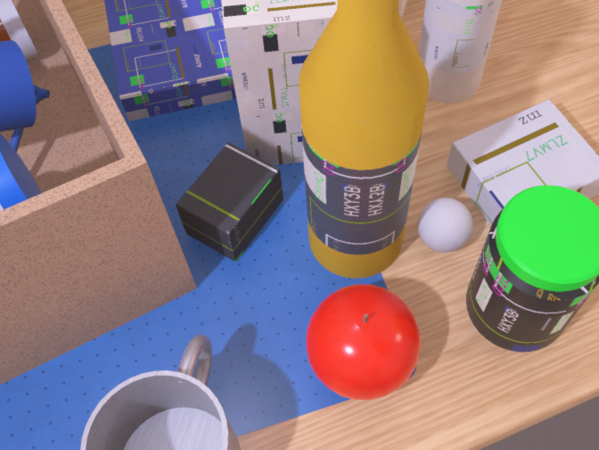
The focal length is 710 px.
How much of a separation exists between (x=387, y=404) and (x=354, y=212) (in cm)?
14.4

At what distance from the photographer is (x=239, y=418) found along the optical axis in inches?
19.88

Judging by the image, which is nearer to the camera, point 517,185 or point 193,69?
point 517,185

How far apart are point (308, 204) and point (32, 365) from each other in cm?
23.2

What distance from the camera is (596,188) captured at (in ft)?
1.868

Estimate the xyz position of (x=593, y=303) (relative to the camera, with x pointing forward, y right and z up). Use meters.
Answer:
(0.537, 0.226, -0.060)

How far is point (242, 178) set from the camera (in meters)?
0.550

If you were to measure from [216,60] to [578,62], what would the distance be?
336mm

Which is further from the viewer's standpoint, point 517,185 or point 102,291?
point 517,185

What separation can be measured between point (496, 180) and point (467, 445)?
0.664 feet

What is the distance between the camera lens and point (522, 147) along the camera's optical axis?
56.9 cm

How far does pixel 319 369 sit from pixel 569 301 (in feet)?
0.544

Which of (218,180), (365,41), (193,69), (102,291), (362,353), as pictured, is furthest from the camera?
(193,69)

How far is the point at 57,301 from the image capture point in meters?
0.477

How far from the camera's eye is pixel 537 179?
21.78 inches

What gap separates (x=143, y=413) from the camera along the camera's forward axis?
0.492m

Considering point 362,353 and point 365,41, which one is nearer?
point 365,41

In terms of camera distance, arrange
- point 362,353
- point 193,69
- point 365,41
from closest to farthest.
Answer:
point 365,41 < point 362,353 < point 193,69

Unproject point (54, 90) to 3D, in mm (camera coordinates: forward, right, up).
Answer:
(659, -222, 122)

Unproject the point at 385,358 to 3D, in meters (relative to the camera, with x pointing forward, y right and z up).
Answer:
(0.454, 0.055, -0.085)

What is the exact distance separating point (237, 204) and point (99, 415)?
181mm

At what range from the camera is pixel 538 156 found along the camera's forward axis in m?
0.564

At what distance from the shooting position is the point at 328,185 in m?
0.452
